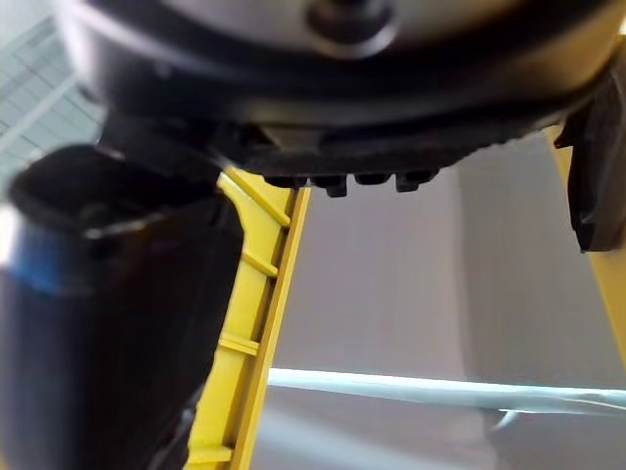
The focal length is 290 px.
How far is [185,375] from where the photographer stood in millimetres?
80

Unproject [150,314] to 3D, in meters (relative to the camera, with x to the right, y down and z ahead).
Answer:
(-0.039, 0.017, 0.069)

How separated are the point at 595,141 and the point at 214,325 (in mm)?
177

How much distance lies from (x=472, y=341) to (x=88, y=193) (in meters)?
0.895

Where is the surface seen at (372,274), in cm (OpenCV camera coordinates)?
(16.2, 10.2, 90.7)

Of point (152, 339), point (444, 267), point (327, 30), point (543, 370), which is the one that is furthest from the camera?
point (444, 267)

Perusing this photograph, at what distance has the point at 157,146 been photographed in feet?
0.216

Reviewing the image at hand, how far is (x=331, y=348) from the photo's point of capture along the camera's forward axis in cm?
83.6

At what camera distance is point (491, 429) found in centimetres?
68.8

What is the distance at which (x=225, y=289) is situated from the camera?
0.286ft

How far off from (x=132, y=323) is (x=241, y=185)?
0.187 metres

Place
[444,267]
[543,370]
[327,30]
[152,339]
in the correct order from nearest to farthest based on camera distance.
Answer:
1. [327,30]
2. [152,339]
3. [543,370]
4. [444,267]

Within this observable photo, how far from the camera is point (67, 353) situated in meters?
0.060

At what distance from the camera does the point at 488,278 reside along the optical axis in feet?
2.785

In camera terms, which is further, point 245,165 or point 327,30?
point 245,165

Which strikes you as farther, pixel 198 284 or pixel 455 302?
pixel 455 302

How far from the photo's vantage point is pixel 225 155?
0.070 metres

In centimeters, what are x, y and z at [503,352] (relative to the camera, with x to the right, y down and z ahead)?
(46.8, 28.3, 75.8)

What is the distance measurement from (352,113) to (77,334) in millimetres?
71

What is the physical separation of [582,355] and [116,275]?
97.2 centimetres

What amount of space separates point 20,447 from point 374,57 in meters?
0.104

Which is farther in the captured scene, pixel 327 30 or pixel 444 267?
pixel 444 267

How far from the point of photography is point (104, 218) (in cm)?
6.0
